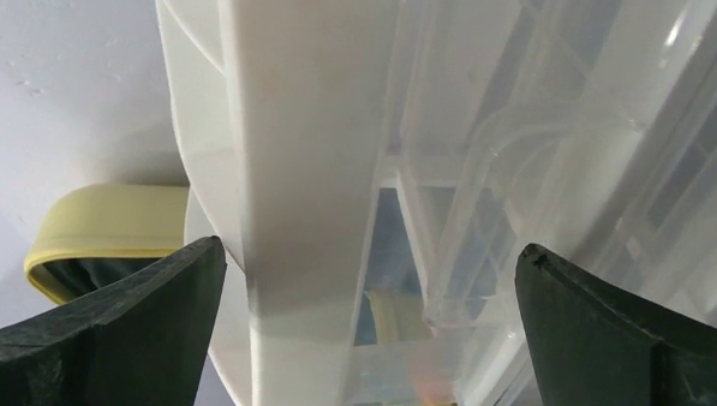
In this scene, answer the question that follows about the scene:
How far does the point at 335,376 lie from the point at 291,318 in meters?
0.04

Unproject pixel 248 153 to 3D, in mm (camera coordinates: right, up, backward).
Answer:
(-22, 10, -106)

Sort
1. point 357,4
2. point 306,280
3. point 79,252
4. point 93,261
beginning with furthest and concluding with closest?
point 93,261
point 79,252
point 306,280
point 357,4

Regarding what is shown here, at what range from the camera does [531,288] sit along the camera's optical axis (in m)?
0.13

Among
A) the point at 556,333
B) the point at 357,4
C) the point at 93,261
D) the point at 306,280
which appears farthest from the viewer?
the point at 93,261

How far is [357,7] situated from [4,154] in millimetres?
612

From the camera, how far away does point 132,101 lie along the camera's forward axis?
52.5 centimetres

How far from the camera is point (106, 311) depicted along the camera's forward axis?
9.1 centimetres

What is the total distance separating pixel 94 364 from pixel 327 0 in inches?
2.72

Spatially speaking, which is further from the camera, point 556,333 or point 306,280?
point 306,280

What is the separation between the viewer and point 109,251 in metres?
0.54

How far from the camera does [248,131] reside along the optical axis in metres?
0.10

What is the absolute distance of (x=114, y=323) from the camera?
0.09m

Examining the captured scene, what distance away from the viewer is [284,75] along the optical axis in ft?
0.31

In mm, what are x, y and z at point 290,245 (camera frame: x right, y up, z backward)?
(-16, -10, -127)

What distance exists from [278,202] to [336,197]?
1.3cm

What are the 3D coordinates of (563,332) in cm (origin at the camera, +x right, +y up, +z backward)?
(4.3, -2.7, -10.8)

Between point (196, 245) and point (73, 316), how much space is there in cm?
4.7

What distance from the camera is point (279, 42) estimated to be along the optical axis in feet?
0.30

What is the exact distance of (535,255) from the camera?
0.424ft

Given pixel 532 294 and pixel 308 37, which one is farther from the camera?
pixel 532 294

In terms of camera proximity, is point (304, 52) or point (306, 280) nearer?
point (304, 52)

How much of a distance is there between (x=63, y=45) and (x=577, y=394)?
499 millimetres
